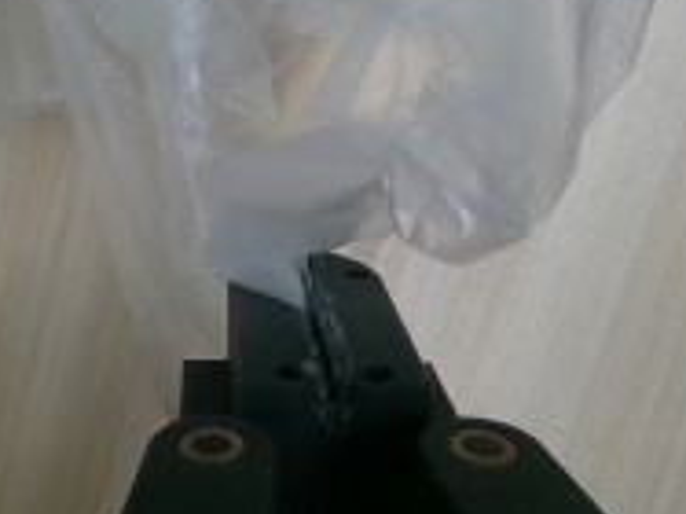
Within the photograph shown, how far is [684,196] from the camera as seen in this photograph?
0.518 ft

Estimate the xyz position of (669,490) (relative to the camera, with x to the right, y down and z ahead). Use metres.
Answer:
(0.063, 0.046, 0.165)

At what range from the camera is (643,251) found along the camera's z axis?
0.158 metres

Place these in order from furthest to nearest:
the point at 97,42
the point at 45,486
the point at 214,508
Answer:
the point at 45,486
the point at 97,42
the point at 214,508

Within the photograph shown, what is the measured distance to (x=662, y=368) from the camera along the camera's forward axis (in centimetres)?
16.1

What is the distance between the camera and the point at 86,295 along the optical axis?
0.457 feet

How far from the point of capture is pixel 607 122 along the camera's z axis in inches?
6.03

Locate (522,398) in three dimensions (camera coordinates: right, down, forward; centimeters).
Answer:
(3.3, 2.7, 15.7)

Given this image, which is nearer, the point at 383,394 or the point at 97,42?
the point at 383,394

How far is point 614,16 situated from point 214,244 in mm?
82

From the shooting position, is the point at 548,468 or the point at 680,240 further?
the point at 680,240

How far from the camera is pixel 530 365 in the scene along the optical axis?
15.6 centimetres

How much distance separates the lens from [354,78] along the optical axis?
0.407 ft

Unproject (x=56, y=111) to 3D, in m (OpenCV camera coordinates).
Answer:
(-0.046, -0.023, 0.124)

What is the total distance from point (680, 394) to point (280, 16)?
4.13 inches

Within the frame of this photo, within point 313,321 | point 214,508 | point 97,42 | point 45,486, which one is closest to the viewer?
point 214,508

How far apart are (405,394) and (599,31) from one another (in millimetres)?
84

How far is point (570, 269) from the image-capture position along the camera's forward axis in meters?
0.155

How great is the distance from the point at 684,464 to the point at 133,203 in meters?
0.117

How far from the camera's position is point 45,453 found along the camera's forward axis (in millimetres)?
141

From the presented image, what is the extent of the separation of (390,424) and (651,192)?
96 mm

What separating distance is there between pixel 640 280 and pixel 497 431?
90 millimetres

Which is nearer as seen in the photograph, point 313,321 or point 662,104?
point 313,321
